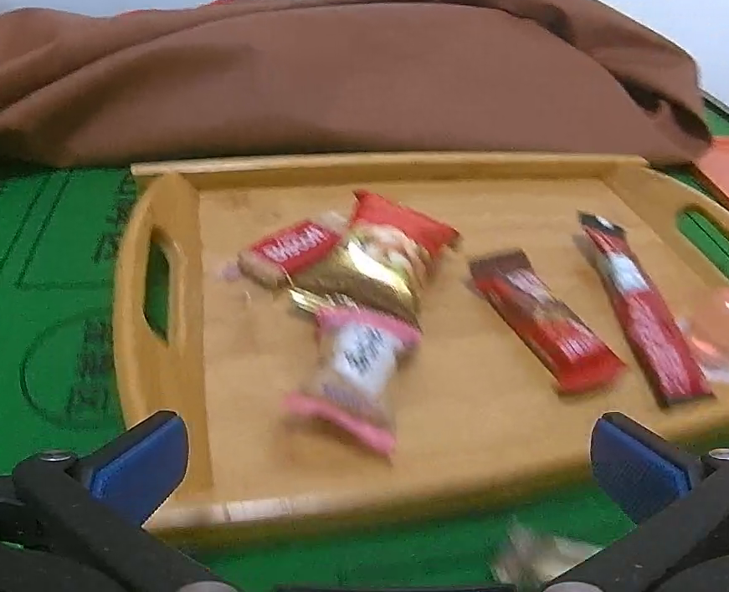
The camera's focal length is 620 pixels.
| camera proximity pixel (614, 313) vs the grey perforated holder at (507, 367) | Not in view. |
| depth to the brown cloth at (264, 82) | 0.417 m. |
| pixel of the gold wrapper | (536, 558) |
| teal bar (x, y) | Not in view. |
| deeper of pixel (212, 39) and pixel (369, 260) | Pixel (212, 39). |
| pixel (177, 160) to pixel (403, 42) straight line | 0.208 m. |
